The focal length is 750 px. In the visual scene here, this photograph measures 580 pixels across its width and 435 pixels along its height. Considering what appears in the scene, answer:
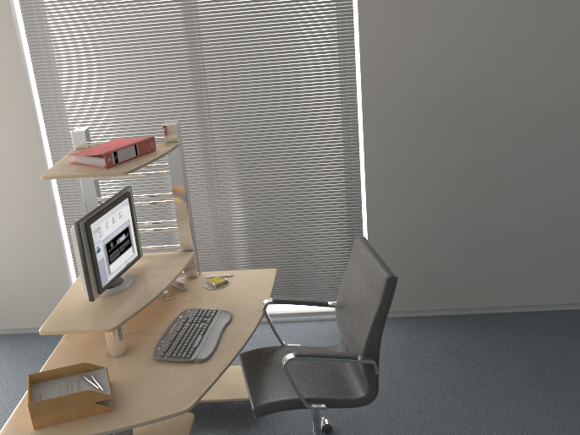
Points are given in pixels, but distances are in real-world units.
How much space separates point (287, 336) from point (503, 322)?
1.36 m

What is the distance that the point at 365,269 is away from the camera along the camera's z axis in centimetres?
329

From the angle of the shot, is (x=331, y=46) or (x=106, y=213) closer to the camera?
(x=106, y=213)

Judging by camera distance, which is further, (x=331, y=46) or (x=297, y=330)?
(x=297, y=330)

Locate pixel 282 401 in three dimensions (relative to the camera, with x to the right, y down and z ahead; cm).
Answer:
(-3, 78, 315)

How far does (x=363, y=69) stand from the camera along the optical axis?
14.5ft

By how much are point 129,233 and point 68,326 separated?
1.98 feet

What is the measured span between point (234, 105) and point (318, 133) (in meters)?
0.54

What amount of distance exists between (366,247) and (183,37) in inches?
74.6

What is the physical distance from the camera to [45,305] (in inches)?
199

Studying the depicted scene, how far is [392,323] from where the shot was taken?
485 centimetres

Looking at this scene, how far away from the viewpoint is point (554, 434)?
366cm

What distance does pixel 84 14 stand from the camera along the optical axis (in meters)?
4.44

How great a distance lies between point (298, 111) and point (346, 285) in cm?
148

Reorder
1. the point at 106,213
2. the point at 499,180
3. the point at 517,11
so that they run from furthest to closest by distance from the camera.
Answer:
1. the point at 499,180
2. the point at 517,11
3. the point at 106,213

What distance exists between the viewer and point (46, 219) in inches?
190

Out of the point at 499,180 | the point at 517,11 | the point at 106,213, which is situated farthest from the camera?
the point at 499,180

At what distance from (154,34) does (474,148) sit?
79.5 inches

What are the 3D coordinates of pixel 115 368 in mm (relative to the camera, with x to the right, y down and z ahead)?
(-744, 644, 3143)

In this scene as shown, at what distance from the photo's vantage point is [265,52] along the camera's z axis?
4.48 meters

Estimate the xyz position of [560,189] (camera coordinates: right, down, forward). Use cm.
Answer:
(163, -17, 460)

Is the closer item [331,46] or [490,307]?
[331,46]

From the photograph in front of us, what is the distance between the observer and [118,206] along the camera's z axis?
351 cm
